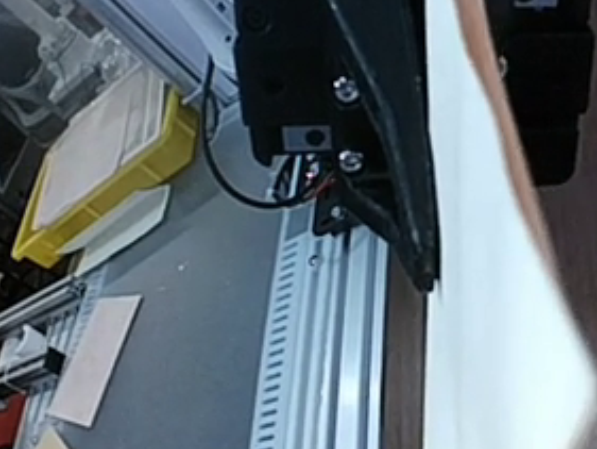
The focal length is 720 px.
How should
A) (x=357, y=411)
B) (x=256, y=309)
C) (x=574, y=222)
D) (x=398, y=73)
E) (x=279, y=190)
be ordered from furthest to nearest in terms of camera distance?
(x=279, y=190) → (x=256, y=309) → (x=357, y=411) → (x=574, y=222) → (x=398, y=73)

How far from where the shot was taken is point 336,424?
1.692ft

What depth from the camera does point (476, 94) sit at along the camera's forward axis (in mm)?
77

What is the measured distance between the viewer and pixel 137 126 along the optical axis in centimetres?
93.9

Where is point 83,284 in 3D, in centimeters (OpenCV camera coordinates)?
(-29.3, 8.4, 95.7)

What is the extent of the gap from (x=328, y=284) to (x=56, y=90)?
110.9 cm

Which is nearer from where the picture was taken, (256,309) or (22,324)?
(256,309)

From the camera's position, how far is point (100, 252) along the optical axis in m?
0.953

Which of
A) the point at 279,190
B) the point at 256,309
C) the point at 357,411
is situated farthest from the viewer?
the point at 279,190

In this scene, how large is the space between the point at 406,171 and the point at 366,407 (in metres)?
0.390

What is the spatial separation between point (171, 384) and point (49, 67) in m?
1.009

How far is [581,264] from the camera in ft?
1.444

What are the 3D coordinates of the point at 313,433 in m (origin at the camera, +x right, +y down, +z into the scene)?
(0.007, 0.154, 0.525)

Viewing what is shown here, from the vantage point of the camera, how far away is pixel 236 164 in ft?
2.752

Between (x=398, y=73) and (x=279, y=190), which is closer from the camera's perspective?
(x=398, y=73)

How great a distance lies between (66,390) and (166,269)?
0.199m

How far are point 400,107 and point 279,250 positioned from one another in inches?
21.00

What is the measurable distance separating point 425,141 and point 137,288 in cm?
74.1

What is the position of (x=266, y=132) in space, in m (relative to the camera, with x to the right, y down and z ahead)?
(-0.010, -0.027, 0.215)

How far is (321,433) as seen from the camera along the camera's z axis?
519mm

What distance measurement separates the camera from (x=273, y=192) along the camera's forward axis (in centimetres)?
74.1

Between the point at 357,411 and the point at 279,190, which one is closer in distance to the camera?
the point at 357,411

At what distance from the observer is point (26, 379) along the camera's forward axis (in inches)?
35.79
